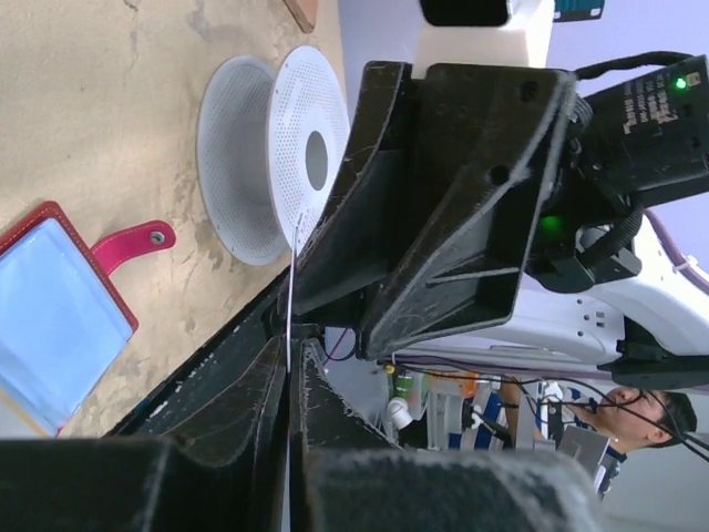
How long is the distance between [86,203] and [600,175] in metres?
0.286

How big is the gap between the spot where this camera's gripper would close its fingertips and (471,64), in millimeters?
134

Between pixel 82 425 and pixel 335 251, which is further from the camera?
pixel 82 425

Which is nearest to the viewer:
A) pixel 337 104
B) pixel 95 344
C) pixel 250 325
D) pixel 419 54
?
pixel 419 54

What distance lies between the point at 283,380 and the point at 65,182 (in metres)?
0.226

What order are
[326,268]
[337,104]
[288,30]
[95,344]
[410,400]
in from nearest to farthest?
[326,268] < [95,344] < [337,104] < [288,30] < [410,400]

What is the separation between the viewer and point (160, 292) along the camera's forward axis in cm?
33.8

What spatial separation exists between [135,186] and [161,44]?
10.7 cm

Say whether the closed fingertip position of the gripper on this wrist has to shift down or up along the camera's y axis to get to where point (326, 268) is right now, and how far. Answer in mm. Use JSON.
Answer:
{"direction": "up", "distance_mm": 24}

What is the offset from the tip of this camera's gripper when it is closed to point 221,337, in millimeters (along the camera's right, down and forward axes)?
(-101, 38, 271)

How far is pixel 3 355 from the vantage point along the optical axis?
0.218 m

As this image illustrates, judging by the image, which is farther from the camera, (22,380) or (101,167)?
(101,167)

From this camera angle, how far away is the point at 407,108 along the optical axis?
8.30 inches

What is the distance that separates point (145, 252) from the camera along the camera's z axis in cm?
30.0

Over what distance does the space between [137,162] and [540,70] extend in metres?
0.254

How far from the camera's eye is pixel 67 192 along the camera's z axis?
0.854ft

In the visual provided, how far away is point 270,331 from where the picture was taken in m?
0.483

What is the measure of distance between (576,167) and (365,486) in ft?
0.867

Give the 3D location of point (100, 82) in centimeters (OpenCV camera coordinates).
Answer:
(-15.7, -11.3, 28.0)

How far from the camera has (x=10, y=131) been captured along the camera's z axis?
8.95 inches

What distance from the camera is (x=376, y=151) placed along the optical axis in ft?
0.667

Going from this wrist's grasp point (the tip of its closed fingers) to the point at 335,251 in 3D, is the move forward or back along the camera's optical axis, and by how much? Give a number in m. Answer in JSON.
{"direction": "forward", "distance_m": 0.045}

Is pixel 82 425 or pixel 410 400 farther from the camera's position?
pixel 410 400

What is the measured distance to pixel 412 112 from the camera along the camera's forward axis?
213mm

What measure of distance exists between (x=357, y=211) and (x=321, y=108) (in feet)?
0.935

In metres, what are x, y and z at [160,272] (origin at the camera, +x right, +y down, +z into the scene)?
(-0.143, 0.004, 0.338)

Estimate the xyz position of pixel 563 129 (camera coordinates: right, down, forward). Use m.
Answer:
(0.080, -0.053, 0.190)
